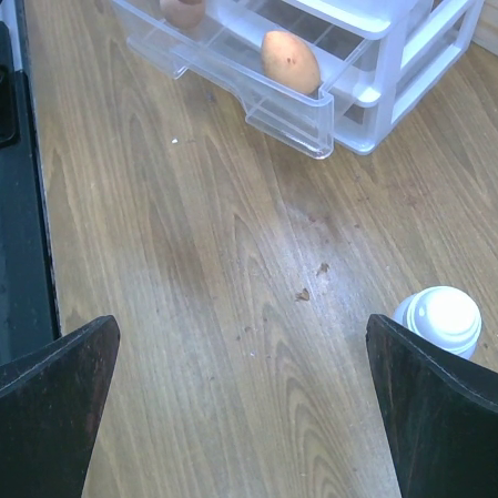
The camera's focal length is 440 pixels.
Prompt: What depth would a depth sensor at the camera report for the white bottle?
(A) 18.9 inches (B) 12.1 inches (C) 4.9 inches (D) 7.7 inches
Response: (D) 7.7 inches

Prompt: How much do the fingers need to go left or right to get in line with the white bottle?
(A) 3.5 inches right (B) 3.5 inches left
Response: (A) 3.5 inches right

